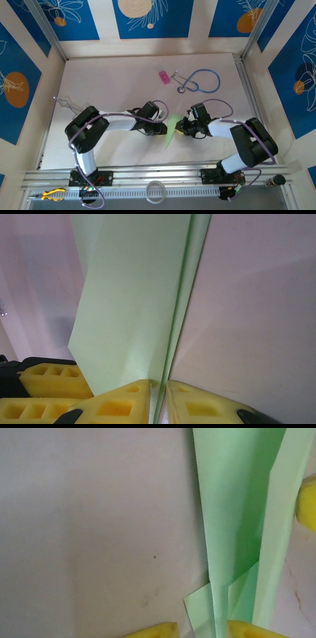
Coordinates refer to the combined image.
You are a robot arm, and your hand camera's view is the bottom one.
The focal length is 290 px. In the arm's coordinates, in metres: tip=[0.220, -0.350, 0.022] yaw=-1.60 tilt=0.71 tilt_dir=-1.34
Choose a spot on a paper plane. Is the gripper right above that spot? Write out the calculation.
Paper plane: pixel (235, 462)
Where the gripper would land: (191, 628)
Error right in the image ≈ 0.016 m
Error up in the image ≈ 0.054 m
Image right, in the arm's axes = (cos(yaw), sin(yaw)) = (cos(-1.60), sin(-1.60)) = (-0.029, -1.000)
Image up, in the arm's axes = (-sin(yaw), cos(yaw)) = (1.000, -0.029)
Move = error right * image right + error up * image up = 0.016 * (-0.029, -1.000) + 0.054 * (1.000, -0.029) = (0.054, -0.018) m
Goal = tip + move = (0.220, -0.350) + (0.054, -0.018) = (0.274, -0.368) m
Distance to move = sqrt(0.054^2 + (-0.018)^2) = 0.057 m
Lined up (within 0.02 m)? 0.057 >= 0.02, so no
